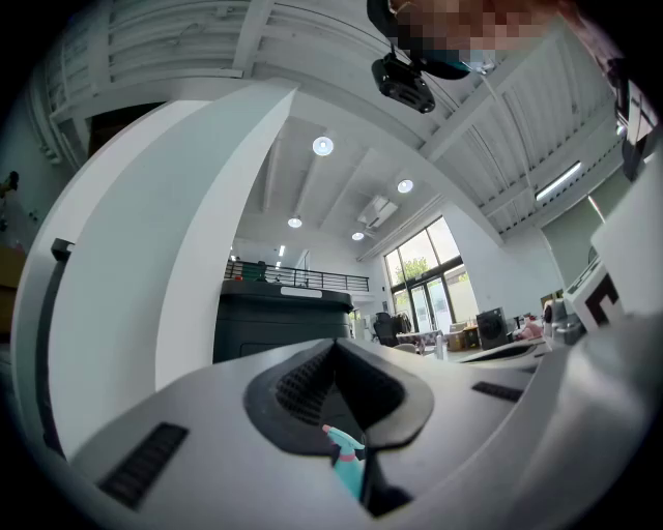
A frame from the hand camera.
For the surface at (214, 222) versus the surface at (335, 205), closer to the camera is the surface at (214, 222).
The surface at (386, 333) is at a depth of 7 feet.
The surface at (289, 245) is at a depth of 20 feet.
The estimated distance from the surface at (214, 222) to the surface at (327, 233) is 22 feet.
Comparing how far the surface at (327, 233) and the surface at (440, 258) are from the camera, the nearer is the surface at (440, 258).
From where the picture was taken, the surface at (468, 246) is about 12 feet away.
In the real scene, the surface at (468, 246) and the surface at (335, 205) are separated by 15 feet, point to point.
